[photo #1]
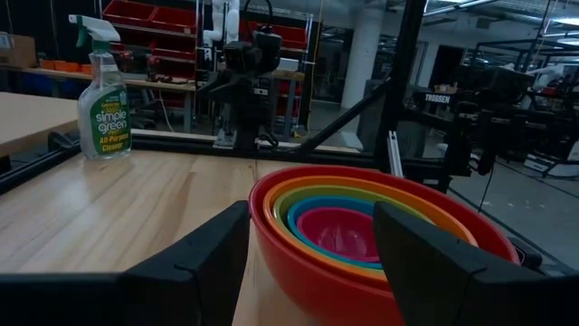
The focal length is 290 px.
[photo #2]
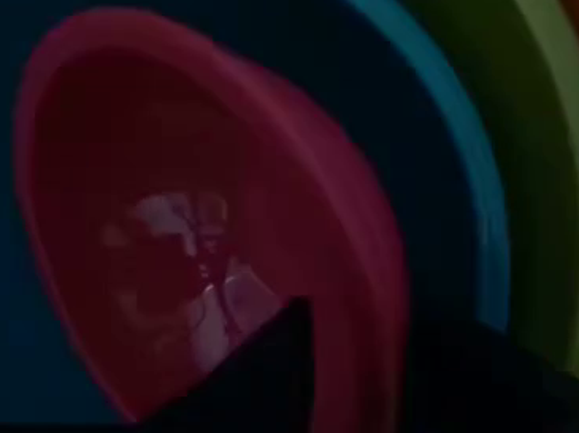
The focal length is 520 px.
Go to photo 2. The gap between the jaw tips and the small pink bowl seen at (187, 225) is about 4.7 cm.
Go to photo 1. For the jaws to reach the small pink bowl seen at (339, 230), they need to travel 5.0 cm to the right, 14.8 cm down and 22.4 cm forward.
